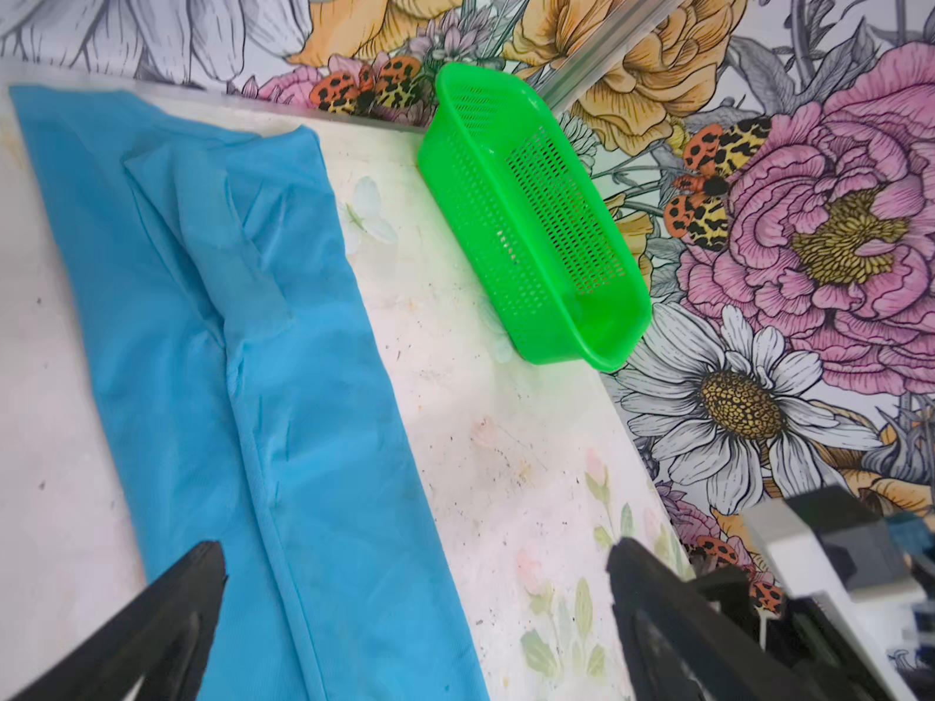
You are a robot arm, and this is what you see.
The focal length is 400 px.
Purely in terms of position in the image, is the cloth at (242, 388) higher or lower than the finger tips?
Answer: Higher.
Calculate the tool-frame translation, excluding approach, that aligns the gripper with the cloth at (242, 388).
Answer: 12.0cm to the left; 6.5cm down.
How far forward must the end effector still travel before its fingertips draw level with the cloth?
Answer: 17.4cm.
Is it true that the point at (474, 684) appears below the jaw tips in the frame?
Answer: Yes.
